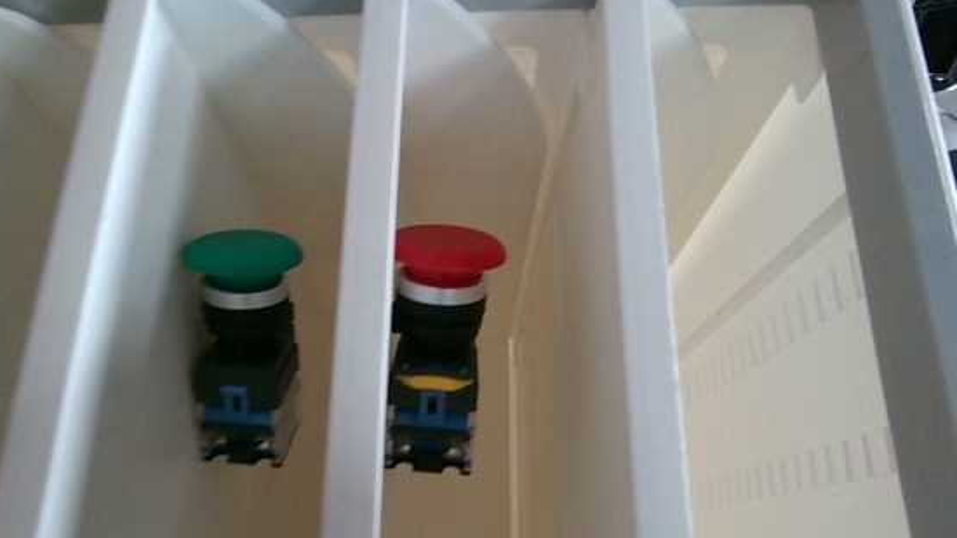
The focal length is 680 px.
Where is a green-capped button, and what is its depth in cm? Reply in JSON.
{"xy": [239, 260], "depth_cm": 21.2}
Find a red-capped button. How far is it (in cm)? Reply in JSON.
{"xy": [441, 255], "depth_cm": 19.6}
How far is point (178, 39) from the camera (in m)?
0.194
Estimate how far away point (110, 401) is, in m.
0.169
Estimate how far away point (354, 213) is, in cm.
16.5
